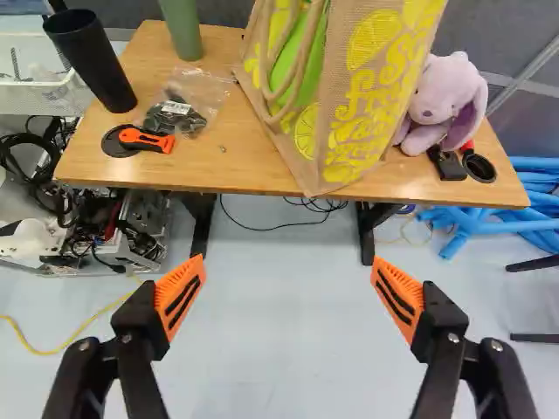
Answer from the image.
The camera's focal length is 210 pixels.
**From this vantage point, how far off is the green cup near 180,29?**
0.492 m

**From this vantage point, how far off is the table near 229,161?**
0.441 m

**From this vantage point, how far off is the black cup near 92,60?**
0.359 m

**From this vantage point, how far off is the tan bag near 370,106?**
0.284 m

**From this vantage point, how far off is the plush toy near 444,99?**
0.390 m

